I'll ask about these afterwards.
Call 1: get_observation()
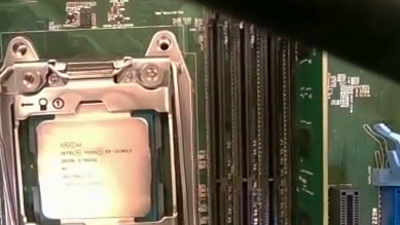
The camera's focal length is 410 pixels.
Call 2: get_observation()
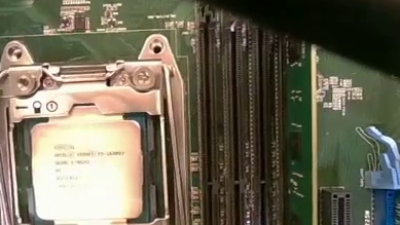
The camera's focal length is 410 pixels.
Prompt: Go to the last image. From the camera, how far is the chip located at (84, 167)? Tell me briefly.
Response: 6.1 inches or so.

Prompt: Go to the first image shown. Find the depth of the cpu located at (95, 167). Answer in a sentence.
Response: It's 6.0 inches away.

